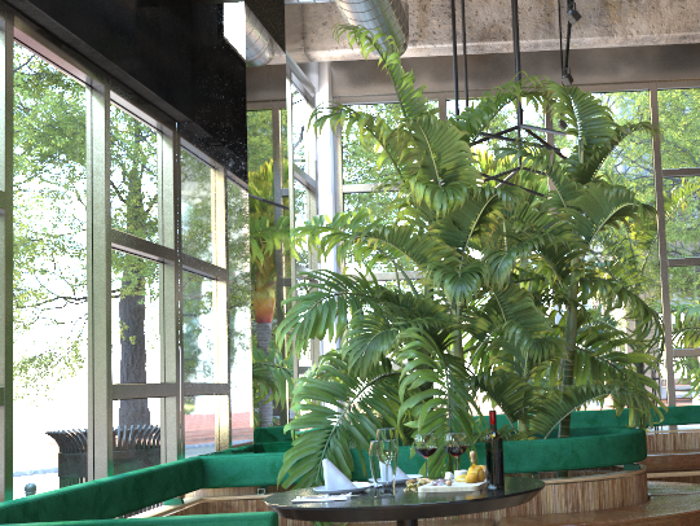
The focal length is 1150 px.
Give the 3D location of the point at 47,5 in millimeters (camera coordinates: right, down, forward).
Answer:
(-1137, -980, 4602)

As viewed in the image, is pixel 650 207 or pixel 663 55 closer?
pixel 650 207

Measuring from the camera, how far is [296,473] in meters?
5.80

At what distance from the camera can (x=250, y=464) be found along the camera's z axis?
19.9ft

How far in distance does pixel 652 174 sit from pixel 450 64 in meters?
2.10

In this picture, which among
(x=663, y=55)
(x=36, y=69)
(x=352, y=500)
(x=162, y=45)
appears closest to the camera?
(x=352, y=500)

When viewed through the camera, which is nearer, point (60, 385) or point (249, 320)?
point (60, 385)

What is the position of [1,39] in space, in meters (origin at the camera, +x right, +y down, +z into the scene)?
(-1.26, -0.82, 4.45)

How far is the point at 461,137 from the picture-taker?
714cm

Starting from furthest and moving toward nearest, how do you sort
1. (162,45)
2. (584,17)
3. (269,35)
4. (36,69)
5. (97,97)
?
(584,17) → (269,35) → (162,45) → (97,97) → (36,69)

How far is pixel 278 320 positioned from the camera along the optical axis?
6.90 m

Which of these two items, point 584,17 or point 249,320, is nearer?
point 249,320

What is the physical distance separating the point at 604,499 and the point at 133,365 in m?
2.46

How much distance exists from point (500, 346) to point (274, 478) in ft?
4.68

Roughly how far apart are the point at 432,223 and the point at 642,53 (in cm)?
449

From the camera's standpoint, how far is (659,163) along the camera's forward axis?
33.1 ft

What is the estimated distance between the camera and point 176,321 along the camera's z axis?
627cm

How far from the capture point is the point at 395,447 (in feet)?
14.3

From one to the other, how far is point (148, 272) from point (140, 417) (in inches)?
28.9

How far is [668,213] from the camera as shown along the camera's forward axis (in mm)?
10100

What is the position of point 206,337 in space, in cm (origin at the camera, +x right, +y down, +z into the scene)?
(-74, 39, 628)

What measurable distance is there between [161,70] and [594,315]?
213 inches

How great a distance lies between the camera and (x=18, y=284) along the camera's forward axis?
4599 millimetres
